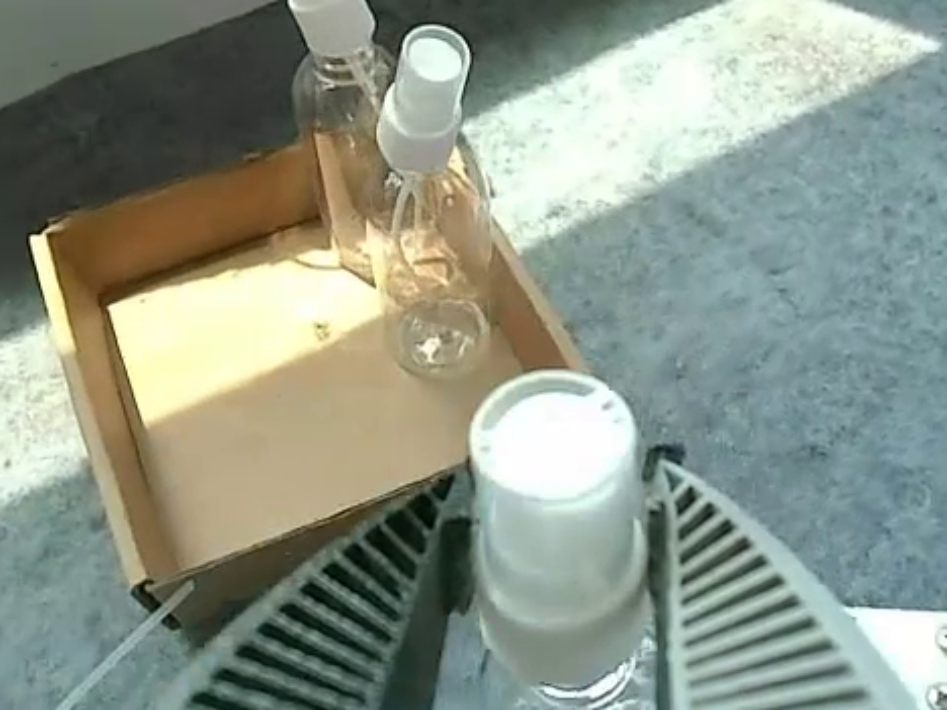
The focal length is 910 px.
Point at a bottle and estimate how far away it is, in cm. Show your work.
Position in the image: (427, 217)
Opposite edges: (372, 209), (488, 195)
Span in the image = sqrt((488 - 372)^2 + (209 - 195)^2) = 117 px
Real span ≈ 3.9 cm
Distance from the camera = focal length * real span / span in the image = 910 * 3.9 / 117 = 30.3 cm
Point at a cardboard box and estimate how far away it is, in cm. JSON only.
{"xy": [249, 413], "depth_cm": 33.5}
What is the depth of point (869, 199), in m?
0.39
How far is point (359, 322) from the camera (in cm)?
35.7
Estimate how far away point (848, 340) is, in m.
0.35
